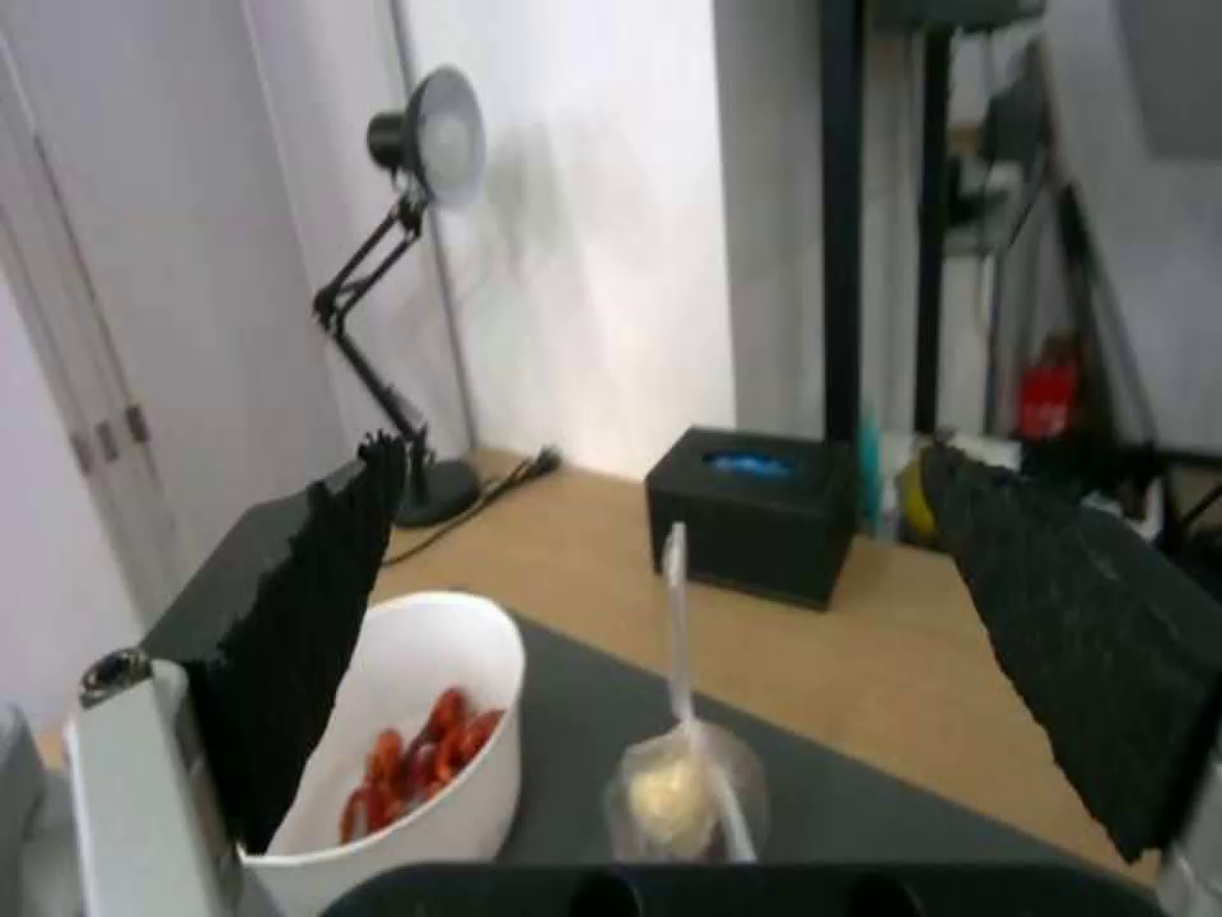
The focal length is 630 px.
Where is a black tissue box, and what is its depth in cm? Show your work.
Location: (765, 504)
Edges: (648, 504), (855, 529)
Apparent size = √((855 − 648)² + (529 − 504)²) = 209 px
True size ≈ 22.5 cm
Depth = focal length × true size ÷ apparent size = 630 × 22.5 ÷ 209 = 67.8 cm
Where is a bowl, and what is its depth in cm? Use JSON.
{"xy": [427, 641], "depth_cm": 56.5}
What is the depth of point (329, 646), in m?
0.094
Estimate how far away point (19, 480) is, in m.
0.743
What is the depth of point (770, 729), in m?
0.534
